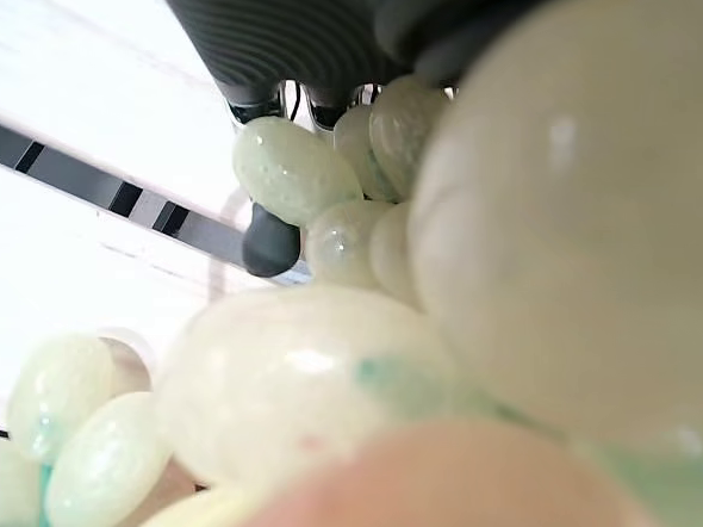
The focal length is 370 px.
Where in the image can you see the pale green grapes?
(341, 367)

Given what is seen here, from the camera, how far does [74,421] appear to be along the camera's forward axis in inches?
3.35

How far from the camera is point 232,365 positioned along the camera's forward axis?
7.7cm

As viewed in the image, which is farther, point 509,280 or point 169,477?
point 169,477

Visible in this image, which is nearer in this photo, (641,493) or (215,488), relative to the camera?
(641,493)

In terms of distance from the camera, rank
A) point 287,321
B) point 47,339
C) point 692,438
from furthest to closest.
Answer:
point 47,339 > point 287,321 > point 692,438

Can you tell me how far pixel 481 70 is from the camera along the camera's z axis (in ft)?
0.184

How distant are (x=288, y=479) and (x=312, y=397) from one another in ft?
0.053

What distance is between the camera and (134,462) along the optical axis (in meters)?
0.079

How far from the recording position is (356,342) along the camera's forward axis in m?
0.069

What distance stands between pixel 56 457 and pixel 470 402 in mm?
90

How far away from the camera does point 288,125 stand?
0.091m

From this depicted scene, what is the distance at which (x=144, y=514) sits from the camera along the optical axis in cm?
8.0

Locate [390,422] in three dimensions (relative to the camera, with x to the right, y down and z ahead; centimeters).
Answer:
(0.7, 2.9, 6.6)

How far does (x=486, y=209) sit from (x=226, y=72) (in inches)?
2.36

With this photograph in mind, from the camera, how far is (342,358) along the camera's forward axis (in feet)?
0.225

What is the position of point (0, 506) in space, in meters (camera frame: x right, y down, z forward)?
(-0.075, 0.052, 0.080)

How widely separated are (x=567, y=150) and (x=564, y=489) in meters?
0.053
